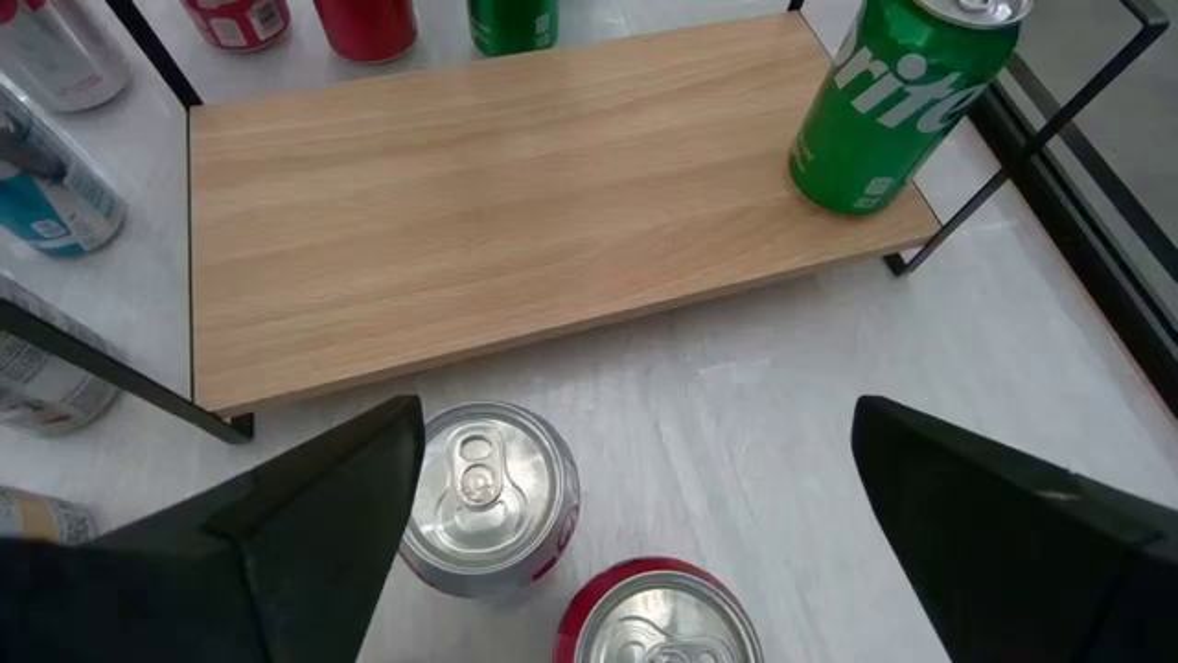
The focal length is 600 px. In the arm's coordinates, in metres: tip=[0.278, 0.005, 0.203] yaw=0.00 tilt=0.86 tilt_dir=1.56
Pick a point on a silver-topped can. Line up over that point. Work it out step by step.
Silver-topped can: pixel (483, 498)
Where the gripper would land: (599, 569)
Gap right in the image ≈ -0.040 m
Gap up in the image ≈ 0.006 m
Image right, in the arm's axes = (cos(yaw), sin(yaw)) = (cos(0.00), sin(0.00)) = (1.000, 0.000)
Image up, in the arm's axes = (-sin(yaw), cos(yaw)) = (0.000, 1.000)
Move = gap right × image right + gap up × image up = -0.040 × (1.000, 0.000) + 0.006 × (0.000, 1.000) = (-0.040, 0.006) m
New position = tip + move = (0.278, 0.005) + (-0.040, 0.006) = (0.238, 0.011) m
Distance to move = √((-0.040)² + 0.006²) = 0.040 m
Lined up to begin with (within 0.02 m)? 0.040 ≥ 0.02, so no
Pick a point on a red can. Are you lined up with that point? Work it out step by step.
Red can: pixel (658, 625)
Where the gripper would land: (599, 569)
Gap right in the image ≈ 0.013 m
Gap up in the image ≈ -0.029 m
Image right, in the arm's axes = (cos(yaw), sin(yaw)) = (cos(0.00), sin(0.00)) = (1.000, 0.000)
Image up, in the arm's axes = (-sin(yaw), cos(yaw)) = (0.000, 1.000)
Move = gap right × image right + gap up × image up = 0.013 × (1.000, 0.000) + (-0.029) × (0.000, 1.000) = (0.013, -0.029) m
New position = tip + move = (0.278, 0.005) + (0.013, -0.029) = (0.291, -0.024) m
Distance to move = √(0.013² + (-0.029)²) = 0.032 m
Lined up (within 0.02 m)? 0.032 ≥ 0.02, so no
